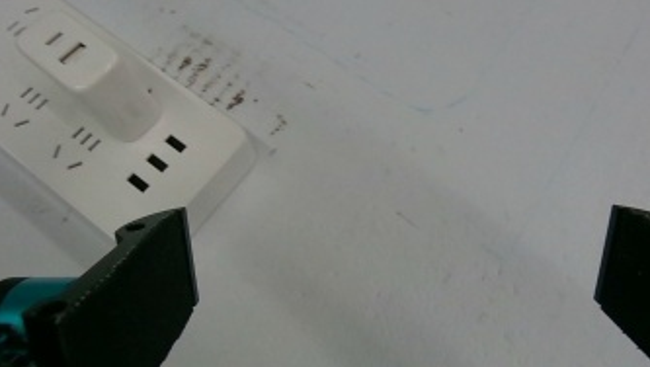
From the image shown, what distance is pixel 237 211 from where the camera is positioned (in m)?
0.246

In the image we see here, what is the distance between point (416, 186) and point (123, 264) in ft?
0.650

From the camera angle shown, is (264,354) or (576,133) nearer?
(264,354)

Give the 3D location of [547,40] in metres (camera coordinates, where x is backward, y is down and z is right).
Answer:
(-0.288, -0.100, 0.155)

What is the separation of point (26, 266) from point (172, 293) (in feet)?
0.655

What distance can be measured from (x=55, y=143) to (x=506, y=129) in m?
0.260

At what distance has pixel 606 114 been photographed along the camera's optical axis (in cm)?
26.6

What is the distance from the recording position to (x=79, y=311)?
0.062 metres

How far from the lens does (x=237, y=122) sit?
0.879 ft

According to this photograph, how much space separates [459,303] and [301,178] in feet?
0.373

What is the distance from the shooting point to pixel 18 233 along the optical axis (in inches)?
9.63

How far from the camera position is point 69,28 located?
0.656ft

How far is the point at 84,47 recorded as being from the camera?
0.197 metres

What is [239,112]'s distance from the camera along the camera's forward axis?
27.0 cm

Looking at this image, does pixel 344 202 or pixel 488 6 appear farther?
pixel 488 6

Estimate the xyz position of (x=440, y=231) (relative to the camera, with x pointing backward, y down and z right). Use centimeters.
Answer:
(-24.0, 2.8, 6.6)

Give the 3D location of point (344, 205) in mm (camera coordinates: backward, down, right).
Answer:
(-246, 13, 12)

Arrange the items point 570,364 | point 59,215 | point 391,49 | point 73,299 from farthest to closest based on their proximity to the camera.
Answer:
point 391,49, point 59,215, point 570,364, point 73,299

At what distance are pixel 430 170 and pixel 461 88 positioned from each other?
0.064m

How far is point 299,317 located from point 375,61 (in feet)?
0.556

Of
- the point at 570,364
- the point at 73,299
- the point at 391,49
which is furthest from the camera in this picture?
the point at 391,49

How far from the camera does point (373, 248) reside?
0.776 feet

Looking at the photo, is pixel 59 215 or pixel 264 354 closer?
pixel 264 354
